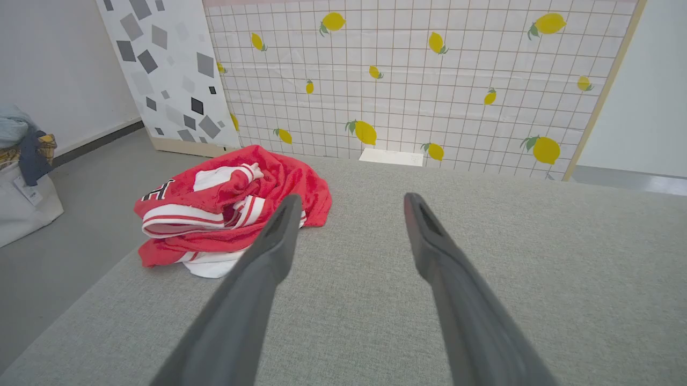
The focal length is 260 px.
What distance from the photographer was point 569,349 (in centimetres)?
19.1

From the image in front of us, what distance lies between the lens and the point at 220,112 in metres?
1.112

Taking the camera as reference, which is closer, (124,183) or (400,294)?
(400,294)

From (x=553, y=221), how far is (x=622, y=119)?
94.8 centimetres

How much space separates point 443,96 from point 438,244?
2.821 ft

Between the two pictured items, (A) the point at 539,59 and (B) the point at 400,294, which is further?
(A) the point at 539,59

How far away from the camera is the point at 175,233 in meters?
0.267

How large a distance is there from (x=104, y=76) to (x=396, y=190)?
1.869 meters

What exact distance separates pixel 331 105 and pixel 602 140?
3.283 ft

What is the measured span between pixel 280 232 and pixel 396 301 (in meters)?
0.184

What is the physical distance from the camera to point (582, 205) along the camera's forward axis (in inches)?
13.44

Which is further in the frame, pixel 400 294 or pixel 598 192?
pixel 598 192

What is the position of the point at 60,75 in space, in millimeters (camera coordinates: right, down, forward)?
(-1415, -548, 1236)

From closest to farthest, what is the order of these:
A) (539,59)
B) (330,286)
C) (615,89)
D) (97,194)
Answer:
1. (330,286)
2. (539,59)
3. (615,89)
4. (97,194)

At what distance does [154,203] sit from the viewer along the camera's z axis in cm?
26.1

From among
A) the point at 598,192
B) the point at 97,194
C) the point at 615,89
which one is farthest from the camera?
the point at 97,194

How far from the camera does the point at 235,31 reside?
2.969 ft

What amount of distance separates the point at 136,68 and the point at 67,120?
0.617 metres

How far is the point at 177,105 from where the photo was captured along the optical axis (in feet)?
3.792

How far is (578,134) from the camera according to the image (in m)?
0.771

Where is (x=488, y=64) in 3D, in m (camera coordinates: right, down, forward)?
(0.425, -0.350, 0.751)

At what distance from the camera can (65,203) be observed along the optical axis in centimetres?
104.9

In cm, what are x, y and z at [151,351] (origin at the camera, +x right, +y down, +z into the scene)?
(-16.0, 14.1, 21.1)
